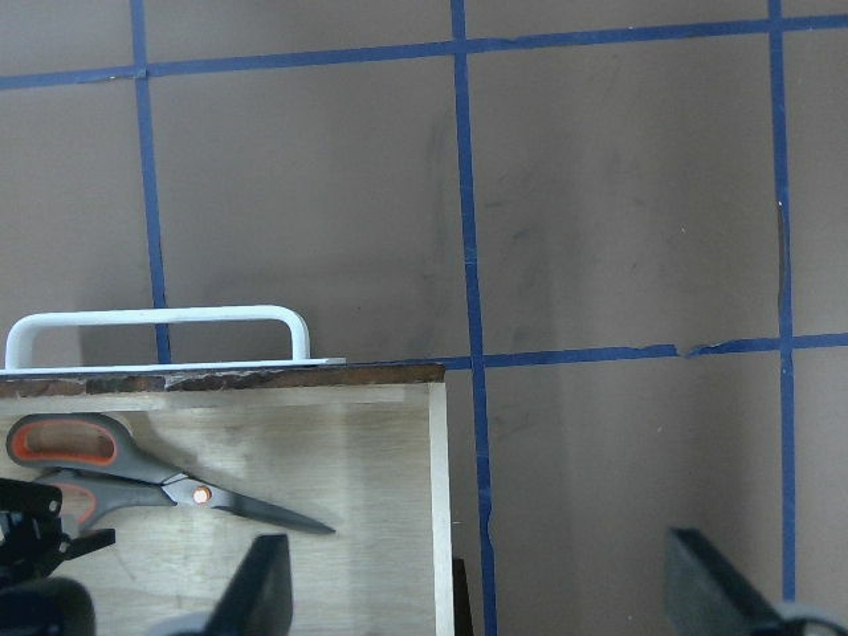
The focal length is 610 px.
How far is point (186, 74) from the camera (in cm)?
46.6
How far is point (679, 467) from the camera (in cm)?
48.3
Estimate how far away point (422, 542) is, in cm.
36.7
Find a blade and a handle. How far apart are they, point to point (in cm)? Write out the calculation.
Blade: pixel (180, 490), depth ≈ 36.6 cm
Handle: pixel (93, 443), depth ≈ 36.9 cm
Offset in the image plane ≈ 6.1 cm
Depth offset = 36.9 − 36.6 = 0.3 cm
Total distance = √(offset in the image plane² + depth offset²) = √(6.1² + 0.3²) = 6.1 cm
